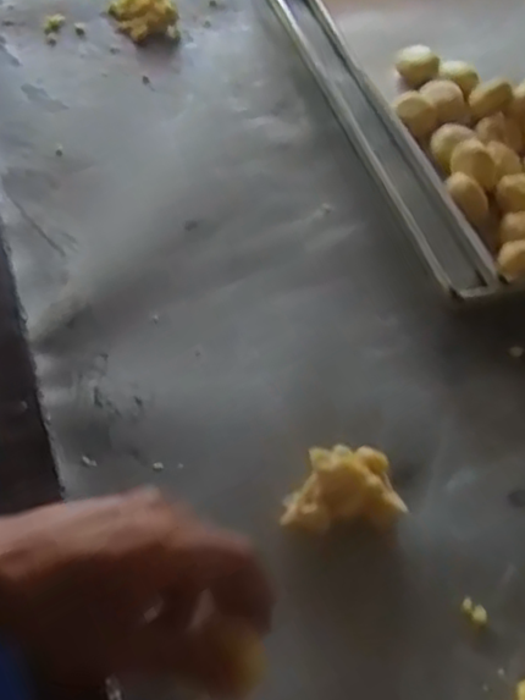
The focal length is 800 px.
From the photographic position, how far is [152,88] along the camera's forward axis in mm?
728

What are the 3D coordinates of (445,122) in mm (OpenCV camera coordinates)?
(157, -195, 673)

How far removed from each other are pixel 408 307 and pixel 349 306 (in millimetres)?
44

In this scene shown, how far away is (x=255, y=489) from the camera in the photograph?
19.25 inches

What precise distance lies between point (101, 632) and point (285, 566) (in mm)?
133

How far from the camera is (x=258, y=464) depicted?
19.68 inches

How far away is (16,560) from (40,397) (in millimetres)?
170

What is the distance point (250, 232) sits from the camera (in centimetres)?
62.8

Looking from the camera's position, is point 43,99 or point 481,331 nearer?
point 481,331

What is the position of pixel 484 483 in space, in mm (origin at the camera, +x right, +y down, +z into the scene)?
(139, 83, 509)

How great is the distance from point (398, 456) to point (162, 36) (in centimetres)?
49.6

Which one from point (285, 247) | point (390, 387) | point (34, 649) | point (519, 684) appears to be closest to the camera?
point (34, 649)

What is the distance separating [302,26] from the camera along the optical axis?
2.581ft

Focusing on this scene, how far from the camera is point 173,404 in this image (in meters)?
0.52

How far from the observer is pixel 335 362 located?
1.828 feet

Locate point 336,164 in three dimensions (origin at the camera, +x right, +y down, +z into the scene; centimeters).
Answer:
(6.4, -16.1, 68.1)

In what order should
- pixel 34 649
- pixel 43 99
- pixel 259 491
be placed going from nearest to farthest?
pixel 34 649, pixel 259 491, pixel 43 99

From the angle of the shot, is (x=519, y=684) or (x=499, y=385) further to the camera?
(x=499, y=385)

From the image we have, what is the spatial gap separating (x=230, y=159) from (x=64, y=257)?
170 mm

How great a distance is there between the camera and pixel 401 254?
621 millimetres

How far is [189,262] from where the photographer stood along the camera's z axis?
0.60 meters

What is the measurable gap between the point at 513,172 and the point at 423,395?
219 millimetres

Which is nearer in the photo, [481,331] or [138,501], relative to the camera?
[138,501]
